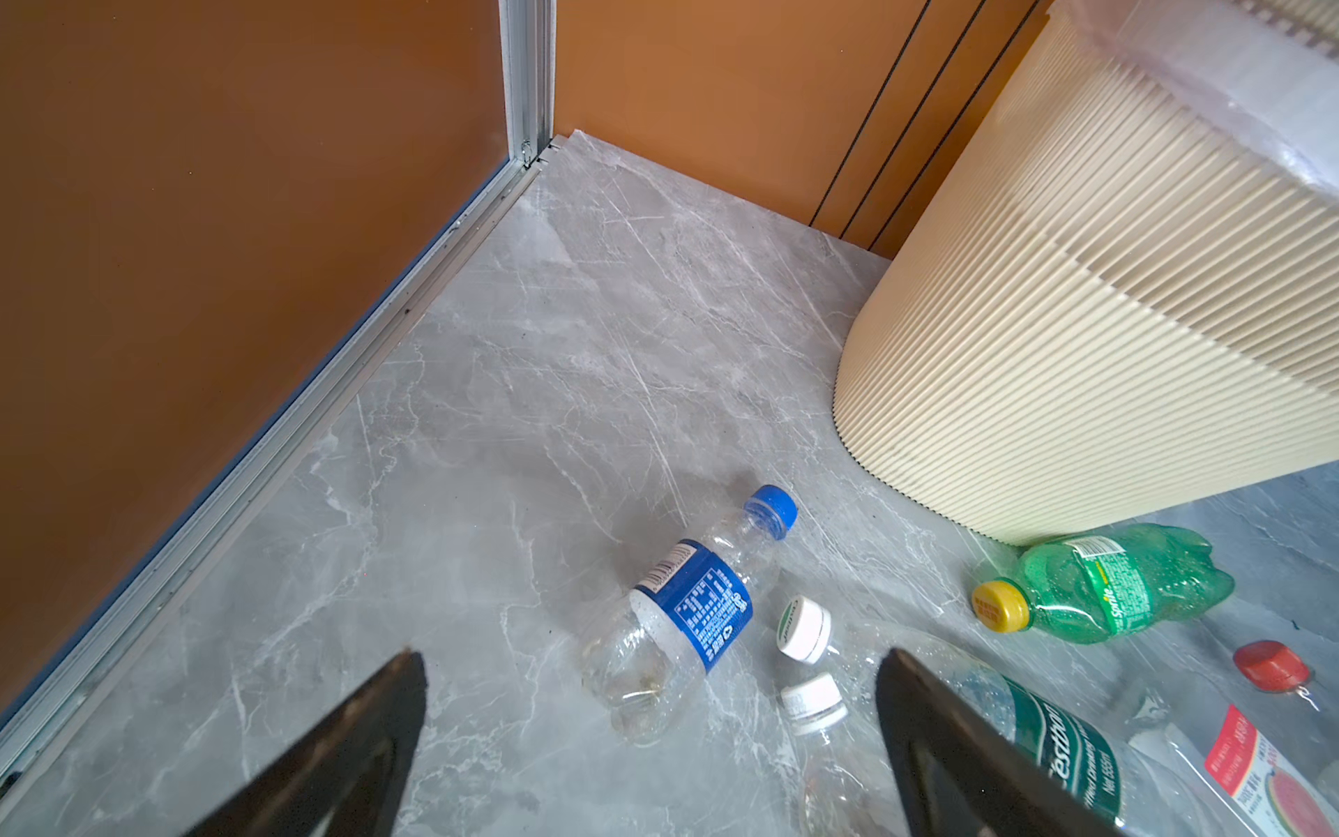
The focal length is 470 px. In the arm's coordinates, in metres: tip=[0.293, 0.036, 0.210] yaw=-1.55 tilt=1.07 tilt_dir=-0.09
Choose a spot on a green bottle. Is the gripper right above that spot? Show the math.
Green bottle: pixel (1090, 588)
Going straight down, the gripper lands at: (574, 725)
Gap right in the image: about 0.322 m
Gap up in the image: about 0.068 m
Image right, in the arm's axes = (cos(yaw), sin(yaw)) = (cos(-1.55), sin(-1.55)) = (0.021, -1.000)
Image up, in the arm's axes = (-sin(yaw), cos(yaw)) = (1.000, 0.021)
Move = gap right * image right + gap up * image up = 0.322 * (0.021, -1.000) + 0.068 * (1.000, 0.021) = (0.075, -0.321) m
New position = tip + move = (0.293, 0.036) + (0.075, -0.321) = (0.368, -0.285) m
Length of the move = sqrt(0.075^2 + (-0.321)^2) = 0.330 m
Lined up (within 0.02 m)? 0.330 >= 0.02, so no
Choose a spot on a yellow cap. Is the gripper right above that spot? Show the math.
Yellow cap: pixel (997, 600)
Going straight down, the gripper lands at: (574, 725)
Gap right in the image: about 0.270 m
Gap up in the image: about 0.064 m
Image right, in the arm's axes = (cos(yaw), sin(yaw)) = (cos(-1.55), sin(-1.55)) = (0.021, -1.000)
Image up, in the arm's axes = (-sin(yaw), cos(yaw)) = (1.000, 0.021)
Move = gap right * image right + gap up * image up = 0.270 * (0.021, -1.000) + 0.064 * (1.000, 0.021) = (0.070, -0.269) m
New position = tip + move = (0.293, 0.036) + (0.070, -0.269) = (0.363, -0.233) m
Length of the move = sqrt(0.070^2 + (-0.269)^2) = 0.278 m
Lined up (within 0.02 m)? 0.278 >= 0.02, so no
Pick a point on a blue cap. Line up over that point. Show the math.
Blue cap: pixel (774, 510)
Going straight down, the gripper lands at: (574, 725)
Gap right in the image: about 0.111 m
Gap up in the image: about 0.106 m
Image right, in the arm's axes = (cos(yaw), sin(yaw)) = (cos(-1.55), sin(-1.55)) = (0.021, -1.000)
Image up, in the arm's axes = (-sin(yaw), cos(yaw)) = (1.000, 0.021)
Move = gap right * image right + gap up * image up = 0.111 * (0.021, -1.000) + 0.106 * (1.000, 0.021) = (0.108, -0.109) m
New position = tip + move = (0.293, 0.036) + (0.108, -0.109) = (0.401, -0.073) m
Length of the move = sqrt(0.108^2 + (-0.109)^2) = 0.153 m
Lined up to begin with (within 0.02 m)? 0.153 >= 0.02, so no
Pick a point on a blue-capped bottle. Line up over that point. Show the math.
Blue-capped bottle: pixel (662, 637)
Going straight down, the gripper lands at: (574, 725)
Gap right in the image: about 0.039 m
Gap up in the image: about 0.035 m
Image right, in the arm's axes = (cos(yaw), sin(yaw)) = (cos(-1.55), sin(-1.55)) = (0.021, -1.000)
Image up, in the arm's axes = (-sin(yaw), cos(yaw)) = (1.000, 0.021)
Move = gap right * image right + gap up * image up = 0.039 * (0.021, -1.000) + 0.035 * (1.000, 0.021) = (0.036, -0.038) m
New position = tip + move = (0.293, 0.036) + (0.036, -0.038) = (0.329, -0.002) m
Length of the move = sqrt(0.036^2 + (-0.038)^2) = 0.052 m
Lined up to begin with (within 0.02 m)? 0.052 >= 0.02, so no
